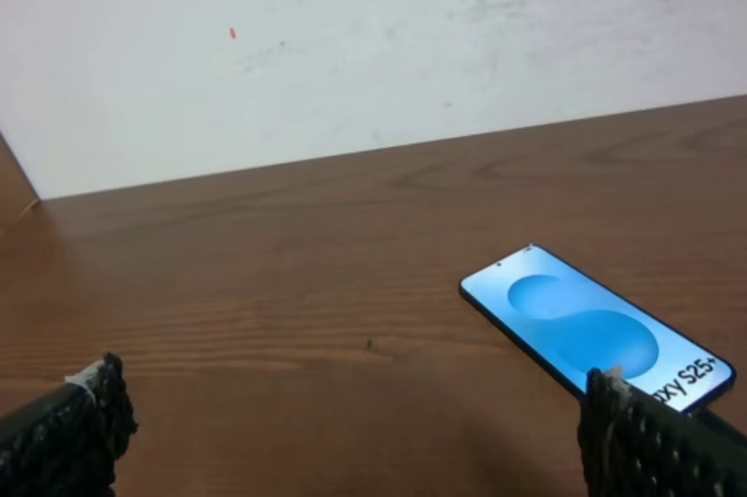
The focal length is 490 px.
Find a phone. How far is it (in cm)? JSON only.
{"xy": [582, 331], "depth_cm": 29.6}
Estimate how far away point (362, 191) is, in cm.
52.8
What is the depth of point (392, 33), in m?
0.547
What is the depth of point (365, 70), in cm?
57.0
